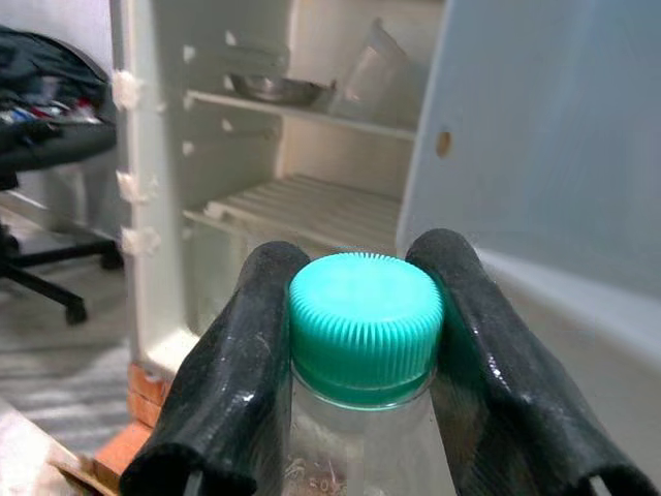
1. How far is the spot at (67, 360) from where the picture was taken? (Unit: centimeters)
The depth is 96.7 cm.
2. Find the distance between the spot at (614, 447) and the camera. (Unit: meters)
0.055 m.
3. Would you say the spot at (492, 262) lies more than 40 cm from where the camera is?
No
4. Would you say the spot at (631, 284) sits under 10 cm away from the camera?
No
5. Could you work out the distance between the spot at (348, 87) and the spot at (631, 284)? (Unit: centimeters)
About 49.0 cm.
